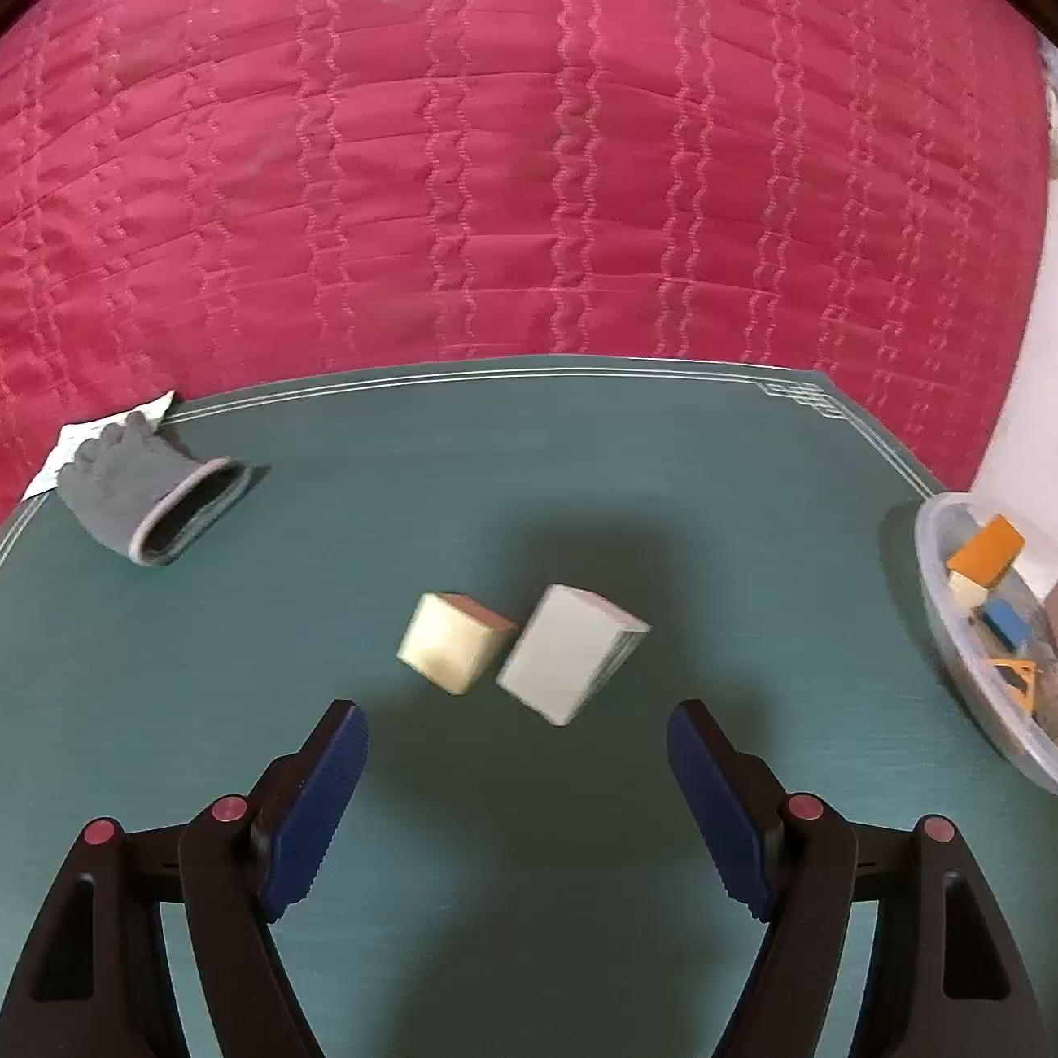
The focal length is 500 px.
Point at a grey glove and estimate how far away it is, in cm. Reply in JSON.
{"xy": [140, 497], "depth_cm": 23.7}
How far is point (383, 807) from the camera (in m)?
0.14
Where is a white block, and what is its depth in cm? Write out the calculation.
Position in the image: (579, 637)
Edges: (537, 711), (604, 599)
Span in pixels = sqrt((604 - 537)^2 + (711 - 599)^2) = 131 px
Actual span ≈ 4.6 cm
Distance from the camera = focal length * actual span / span in pixels = 500 * 4.6 / 131 = 17.6 cm
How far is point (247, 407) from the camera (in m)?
0.34
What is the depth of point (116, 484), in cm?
24.2
